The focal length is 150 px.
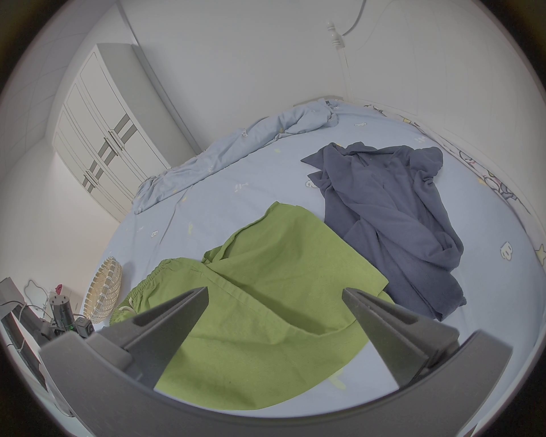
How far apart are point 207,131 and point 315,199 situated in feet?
5.233

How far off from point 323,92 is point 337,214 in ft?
5.098

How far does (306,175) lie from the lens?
370 mm

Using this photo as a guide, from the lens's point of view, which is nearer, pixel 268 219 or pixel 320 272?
pixel 320 272

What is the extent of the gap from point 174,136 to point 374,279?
177.1 centimetres

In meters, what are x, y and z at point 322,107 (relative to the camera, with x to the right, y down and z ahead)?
(0.242, -0.540, 0.593)

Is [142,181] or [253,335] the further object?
[142,181]

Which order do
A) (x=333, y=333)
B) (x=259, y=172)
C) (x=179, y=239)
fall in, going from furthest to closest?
(x=259, y=172) → (x=179, y=239) → (x=333, y=333)

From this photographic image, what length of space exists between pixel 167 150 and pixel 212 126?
53.0 centimetres

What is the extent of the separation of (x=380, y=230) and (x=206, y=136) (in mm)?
1758

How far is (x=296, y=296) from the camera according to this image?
0.583ft

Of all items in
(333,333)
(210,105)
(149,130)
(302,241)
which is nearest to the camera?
(333,333)

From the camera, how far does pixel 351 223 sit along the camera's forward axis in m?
0.230

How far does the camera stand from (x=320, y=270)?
0.190m

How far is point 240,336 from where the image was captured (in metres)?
0.159

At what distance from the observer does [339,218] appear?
246mm

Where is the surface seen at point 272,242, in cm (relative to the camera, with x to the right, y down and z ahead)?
(-0.1, 3.8, 22.7)

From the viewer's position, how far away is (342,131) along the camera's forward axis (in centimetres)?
48.7

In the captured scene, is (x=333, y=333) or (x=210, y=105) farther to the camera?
(x=210, y=105)

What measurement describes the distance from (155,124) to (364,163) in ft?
5.220

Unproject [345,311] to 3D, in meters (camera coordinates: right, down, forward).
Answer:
(0.083, 0.105, 0.139)

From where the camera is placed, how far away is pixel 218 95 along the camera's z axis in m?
1.110

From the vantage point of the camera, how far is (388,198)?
204mm
